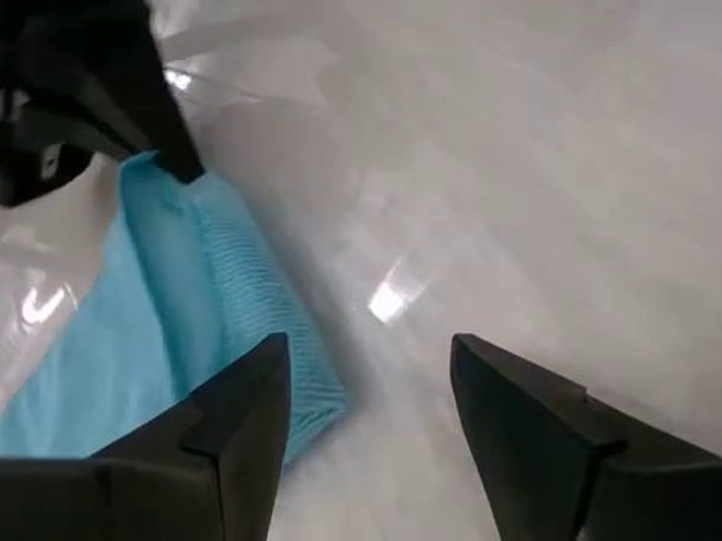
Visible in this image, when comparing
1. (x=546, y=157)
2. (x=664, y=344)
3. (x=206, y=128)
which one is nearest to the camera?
(x=664, y=344)

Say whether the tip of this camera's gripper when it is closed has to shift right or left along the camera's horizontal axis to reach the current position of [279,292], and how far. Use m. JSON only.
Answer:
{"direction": "left", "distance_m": 0.032}

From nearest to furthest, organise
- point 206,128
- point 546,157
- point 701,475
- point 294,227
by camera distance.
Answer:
1. point 701,475
2. point 546,157
3. point 294,227
4. point 206,128

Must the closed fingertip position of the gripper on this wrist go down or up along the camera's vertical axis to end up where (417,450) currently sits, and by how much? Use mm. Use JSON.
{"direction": "down", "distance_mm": 29}

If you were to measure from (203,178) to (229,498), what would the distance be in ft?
0.556

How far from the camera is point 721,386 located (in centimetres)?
10.2

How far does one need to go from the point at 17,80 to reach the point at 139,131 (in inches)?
2.04

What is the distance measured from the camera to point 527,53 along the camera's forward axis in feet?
0.486

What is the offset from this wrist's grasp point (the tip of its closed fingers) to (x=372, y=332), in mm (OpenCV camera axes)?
(-1, -1, 44)

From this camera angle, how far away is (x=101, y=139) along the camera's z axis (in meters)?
0.204

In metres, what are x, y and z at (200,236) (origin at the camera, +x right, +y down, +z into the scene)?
(-0.064, -0.013, 0.191)

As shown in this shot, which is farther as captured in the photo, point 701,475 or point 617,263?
point 617,263

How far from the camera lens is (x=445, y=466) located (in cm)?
12.9

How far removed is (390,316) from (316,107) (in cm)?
9.6

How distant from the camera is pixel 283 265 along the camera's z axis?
184 millimetres

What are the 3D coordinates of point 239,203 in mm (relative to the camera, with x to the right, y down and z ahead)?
(-48, -27, 192)

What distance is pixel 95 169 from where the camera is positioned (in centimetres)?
29.9

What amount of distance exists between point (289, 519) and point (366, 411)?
1.75 inches

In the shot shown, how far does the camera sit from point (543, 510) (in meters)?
0.074

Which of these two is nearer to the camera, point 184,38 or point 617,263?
point 617,263

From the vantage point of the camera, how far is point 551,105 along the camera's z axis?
13.9 centimetres

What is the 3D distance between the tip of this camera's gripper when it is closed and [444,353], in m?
0.034

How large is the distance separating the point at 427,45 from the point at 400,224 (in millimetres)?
66

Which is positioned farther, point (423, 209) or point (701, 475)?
point (423, 209)

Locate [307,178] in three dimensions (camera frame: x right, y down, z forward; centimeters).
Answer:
(-2.1, -3.6, 18.9)

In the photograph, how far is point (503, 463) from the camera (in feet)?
0.288
